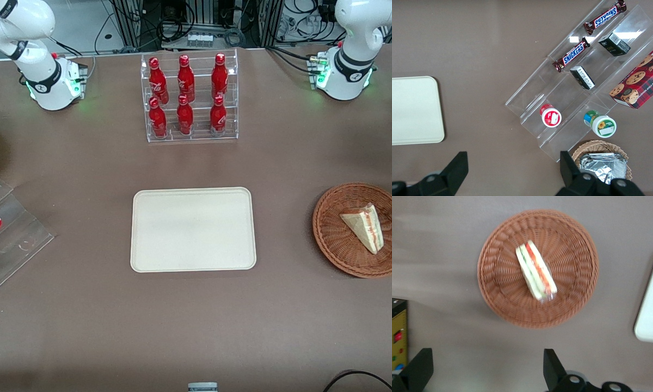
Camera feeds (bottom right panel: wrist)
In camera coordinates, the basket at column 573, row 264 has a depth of 0.488 metres.
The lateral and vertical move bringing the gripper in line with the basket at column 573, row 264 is 0.194 metres right and 0.066 metres up.
